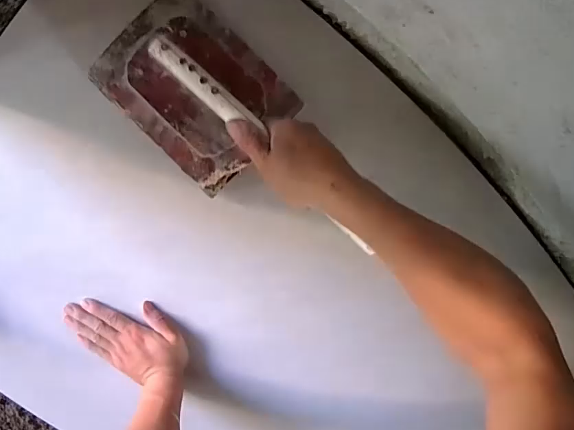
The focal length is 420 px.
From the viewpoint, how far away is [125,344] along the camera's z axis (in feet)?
1.714

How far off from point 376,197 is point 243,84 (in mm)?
193

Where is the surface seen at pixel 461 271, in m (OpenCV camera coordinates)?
(0.149, 0.051, 0.341)

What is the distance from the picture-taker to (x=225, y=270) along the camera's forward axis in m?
0.547

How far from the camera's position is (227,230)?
537 mm

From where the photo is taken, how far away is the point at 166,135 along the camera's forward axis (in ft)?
1.493

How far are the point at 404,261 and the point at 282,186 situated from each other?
13.1 centimetres

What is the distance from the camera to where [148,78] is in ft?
1.421

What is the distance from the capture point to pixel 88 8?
1.551 feet

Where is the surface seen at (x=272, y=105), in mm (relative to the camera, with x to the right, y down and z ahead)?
(-16, -124, 469)

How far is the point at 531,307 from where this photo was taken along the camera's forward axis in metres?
0.308

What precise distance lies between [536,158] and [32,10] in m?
0.675

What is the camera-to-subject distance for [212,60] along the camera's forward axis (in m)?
0.439

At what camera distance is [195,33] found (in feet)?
1.438

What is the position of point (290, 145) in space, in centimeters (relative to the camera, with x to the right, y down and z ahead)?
(0.4, -6.5, 39.5)
